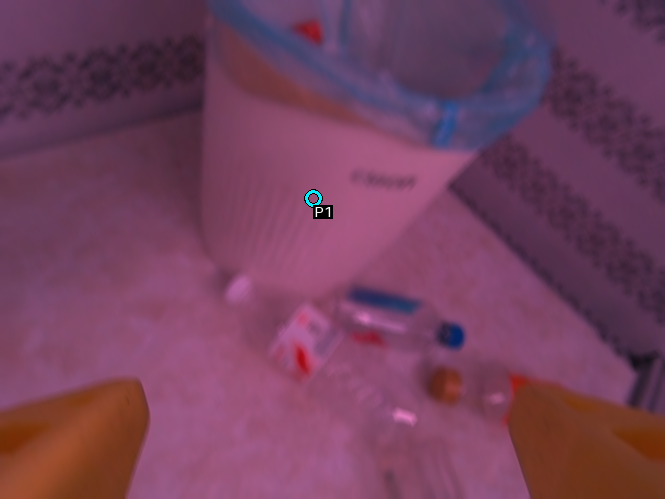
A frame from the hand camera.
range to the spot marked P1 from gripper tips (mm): 231
